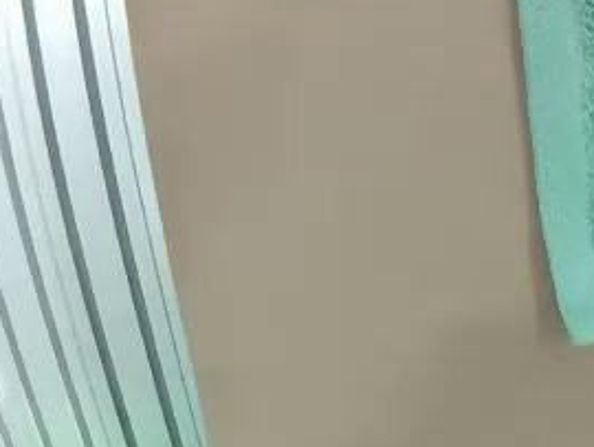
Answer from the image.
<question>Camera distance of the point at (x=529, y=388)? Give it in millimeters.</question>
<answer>approximately 280 mm</answer>
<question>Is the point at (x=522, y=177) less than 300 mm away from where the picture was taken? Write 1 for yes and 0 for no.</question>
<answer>1</answer>
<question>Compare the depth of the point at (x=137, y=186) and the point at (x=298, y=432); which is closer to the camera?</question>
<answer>the point at (x=298, y=432)</answer>
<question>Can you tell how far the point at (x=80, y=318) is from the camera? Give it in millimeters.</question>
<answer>approximately 456 mm</answer>
